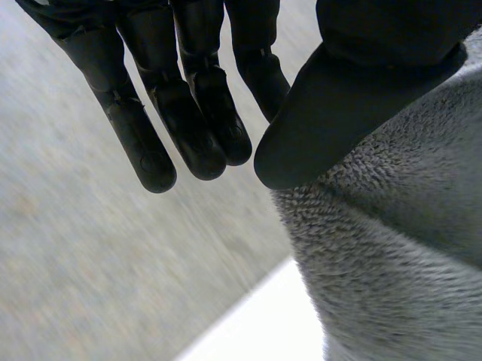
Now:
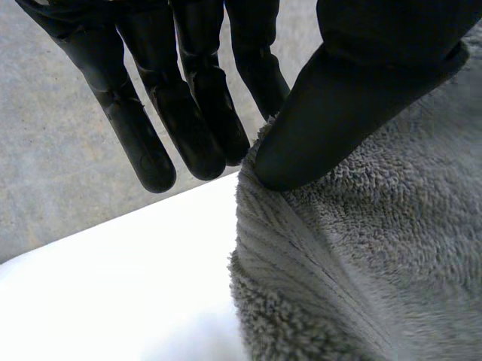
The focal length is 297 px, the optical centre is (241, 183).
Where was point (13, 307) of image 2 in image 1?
out of view
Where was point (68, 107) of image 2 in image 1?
[42, 302]
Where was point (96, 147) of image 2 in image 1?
[82, 334]
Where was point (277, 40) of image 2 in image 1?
hidden
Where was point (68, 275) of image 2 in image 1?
out of view
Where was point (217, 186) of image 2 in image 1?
[227, 332]
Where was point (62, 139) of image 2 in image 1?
[41, 341]
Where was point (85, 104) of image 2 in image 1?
[60, 291]
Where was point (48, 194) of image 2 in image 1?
out of view
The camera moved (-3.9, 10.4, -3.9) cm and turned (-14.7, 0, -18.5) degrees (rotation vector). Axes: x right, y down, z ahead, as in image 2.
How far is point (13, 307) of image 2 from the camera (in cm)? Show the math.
Same point in image 1: out of view, so can't triangulate
Depth ≈ 40.1 cm
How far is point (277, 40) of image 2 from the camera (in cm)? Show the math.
Same point in image 1: hidden, so can't triangulate
Depth ≈ 69.2 cm
